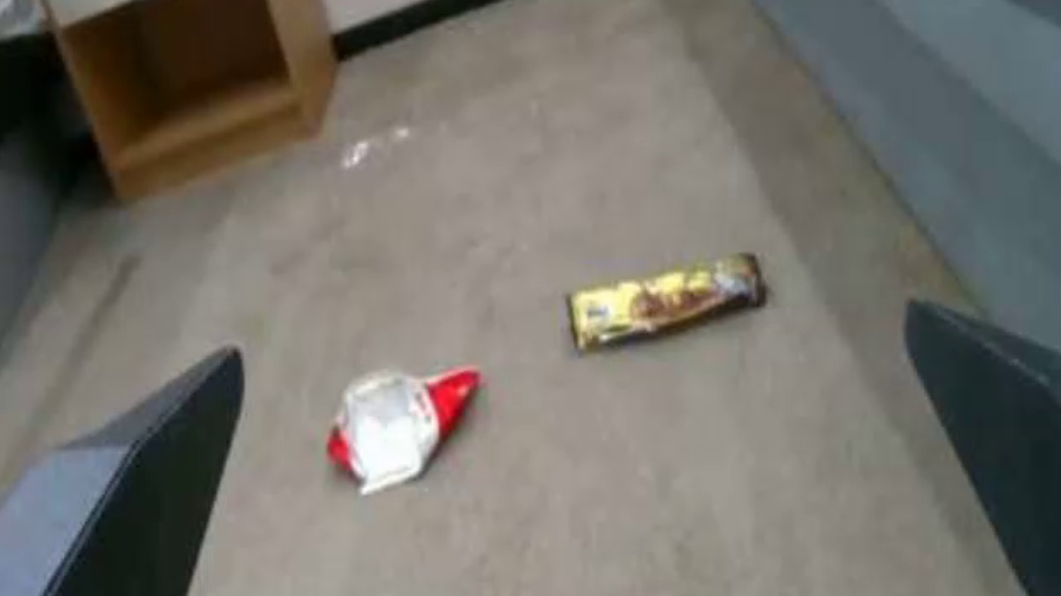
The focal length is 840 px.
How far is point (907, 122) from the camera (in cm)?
80.7
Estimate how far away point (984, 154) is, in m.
0.67
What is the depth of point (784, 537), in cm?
64.3
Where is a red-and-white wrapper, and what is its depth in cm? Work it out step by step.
Position in the image: (395, 419)
Edge pixels: (351, 386), (438, 445)
Size in the image = √((438 - 351)² + (445 - 386)²) = 105 px
Physical size ≈ 10.0 cm
Depth = focal length · physical size / size in the image = 840 · 10.0 / 105 = 80.0 cm
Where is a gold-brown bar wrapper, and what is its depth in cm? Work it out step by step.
Position in the image: (615, 312)
Edge pixels: (570, 323), (761, 279)
Size in the image = √((761 - 570)² + (323 - 279)²) = 196 px
Physical size ≈ 19.9 cm
Depth = focal length · physical size / size in the image = 840 · 19.9 / 196 = 85.3 cm
